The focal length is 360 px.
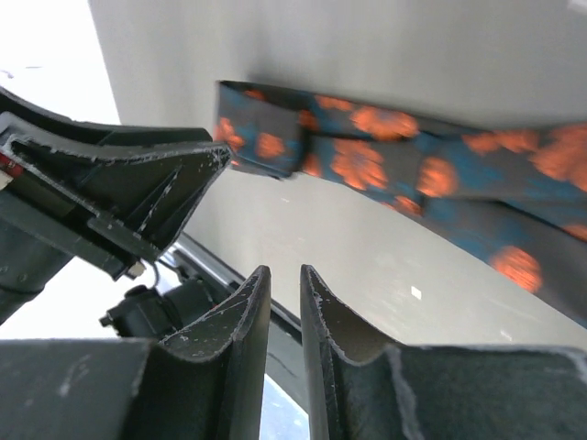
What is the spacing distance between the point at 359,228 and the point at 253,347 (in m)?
0.215

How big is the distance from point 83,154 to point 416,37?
18.2 centimetres

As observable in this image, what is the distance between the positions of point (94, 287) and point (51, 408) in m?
0.859

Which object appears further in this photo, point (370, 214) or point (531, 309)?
point (370, 214)

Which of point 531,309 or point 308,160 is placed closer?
point 531,309

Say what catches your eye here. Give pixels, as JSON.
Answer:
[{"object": "flowered tie", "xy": [385, 156]}]

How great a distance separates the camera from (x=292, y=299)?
397mm

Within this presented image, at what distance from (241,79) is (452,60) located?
190mm

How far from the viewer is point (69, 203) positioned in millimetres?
170

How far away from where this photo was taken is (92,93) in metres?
0.620

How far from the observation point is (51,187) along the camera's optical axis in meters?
0.163

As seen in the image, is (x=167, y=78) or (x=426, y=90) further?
(x=167, y=78)

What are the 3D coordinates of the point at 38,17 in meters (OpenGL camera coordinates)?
(-0.383, 0.308, -0.534)

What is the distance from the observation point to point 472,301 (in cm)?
23.1

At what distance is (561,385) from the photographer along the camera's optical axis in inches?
1.24

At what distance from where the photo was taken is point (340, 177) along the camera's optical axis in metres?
0.255

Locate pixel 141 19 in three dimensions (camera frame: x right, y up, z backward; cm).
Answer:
(-17.4, 23.4, -40.8)

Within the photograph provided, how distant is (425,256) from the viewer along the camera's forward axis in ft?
0.805
